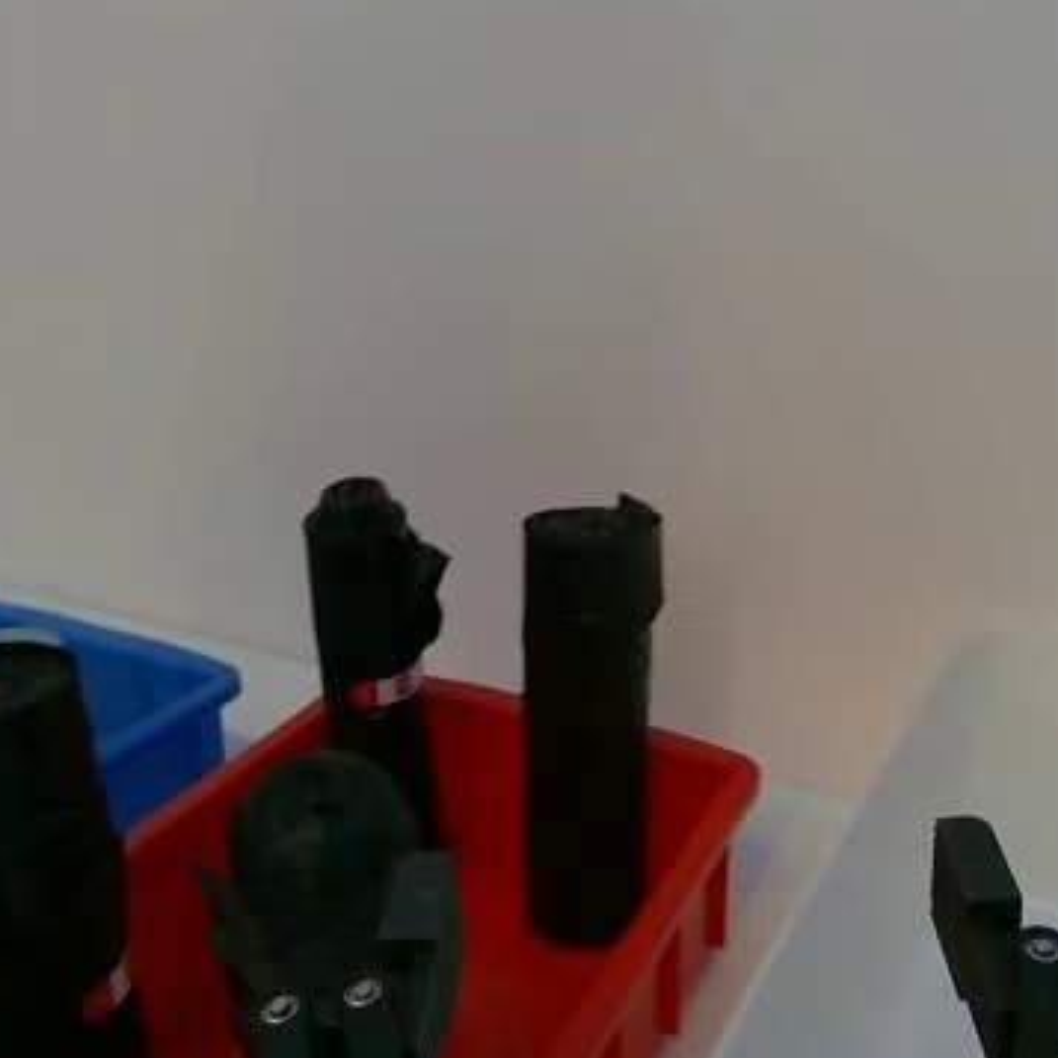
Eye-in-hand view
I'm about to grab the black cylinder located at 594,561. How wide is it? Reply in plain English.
A grasp on the black cylinder located at 594,561 requires a jaw opening of about 42 millimeters.
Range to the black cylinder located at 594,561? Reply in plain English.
The black cylinder located at 594,561 sits 377 millimeters from the camera.
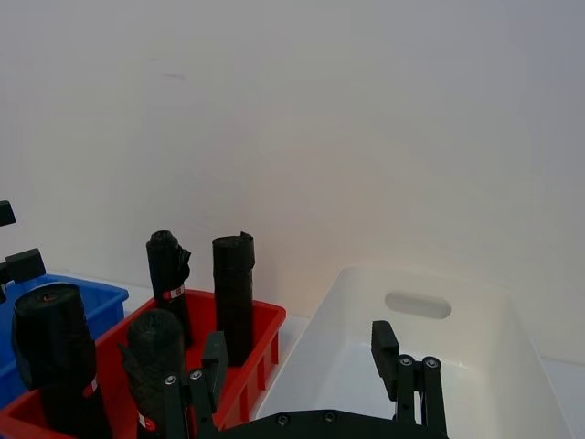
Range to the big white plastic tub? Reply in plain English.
The big white plastic tub sits 385 millimeters from the camera.
